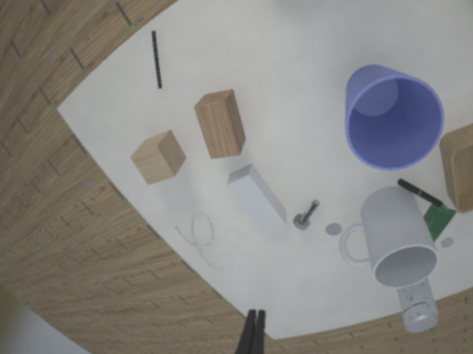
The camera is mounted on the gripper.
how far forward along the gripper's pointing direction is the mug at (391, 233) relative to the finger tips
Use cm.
About 19.8 centimetres

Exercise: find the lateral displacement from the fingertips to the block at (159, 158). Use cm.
13.7 centimetres left

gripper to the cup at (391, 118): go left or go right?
Right

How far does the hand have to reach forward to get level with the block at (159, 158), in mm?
About 219 millimetres

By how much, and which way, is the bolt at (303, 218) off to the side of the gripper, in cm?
3.7 centimetres right

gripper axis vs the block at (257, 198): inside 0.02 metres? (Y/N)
N

